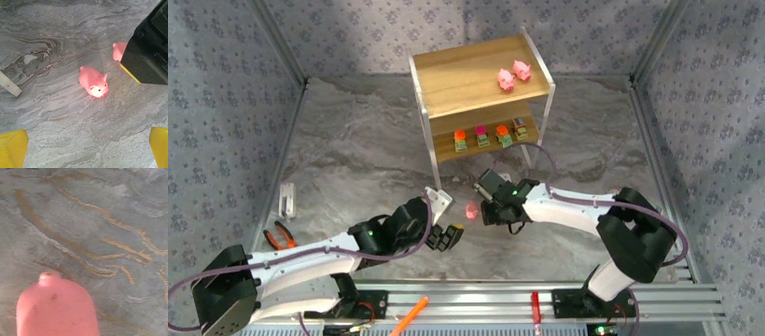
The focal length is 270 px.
Operator: Compute the depth of the table seen at (132, 200) in camera coordinates. I need it in cm.
Robot: 11.5
Operator: Which one is deeper in the image, the spot at (154, 315) or the spot at (50, 296)?
Robot: spot at (154, 315)
Operator: the depth at the spot at (90, 301)? I need it in cm.
Robot: 9.5
Operator: what depth is the spot at (29, 246) at
I need it in cm.
Robot: 11.0
Operator: Distance of the spot at (18, 233) from the lens? I need it in cm.
Robot: 11.0
